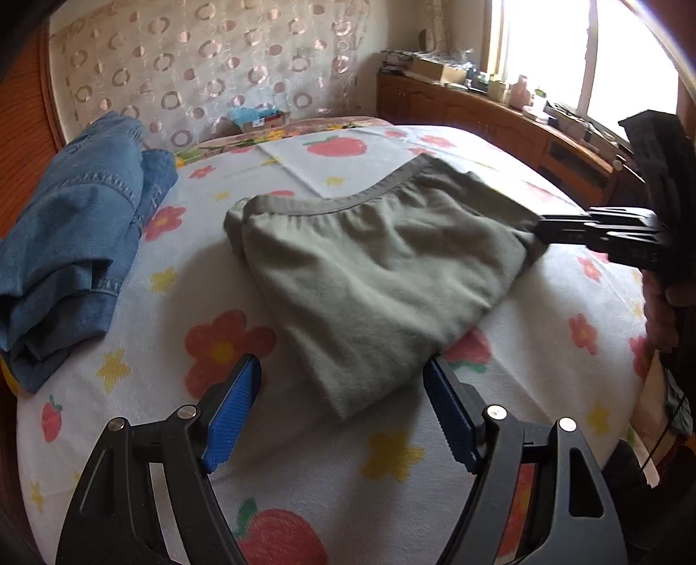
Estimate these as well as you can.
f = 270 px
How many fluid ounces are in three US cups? Three US cups hold 24 US fluid ounces.
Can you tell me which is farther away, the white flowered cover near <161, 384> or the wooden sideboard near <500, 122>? wooden sideboard
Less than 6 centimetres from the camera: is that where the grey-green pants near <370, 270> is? no
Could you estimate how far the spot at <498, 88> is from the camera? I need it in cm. 104.5
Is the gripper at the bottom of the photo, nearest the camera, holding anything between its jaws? No, its jaws are open and there is nothing gripped between them.
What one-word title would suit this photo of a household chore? Laundry
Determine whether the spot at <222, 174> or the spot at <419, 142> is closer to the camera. spot at <222, 174>
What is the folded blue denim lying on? A white cover with flowers and strawberries
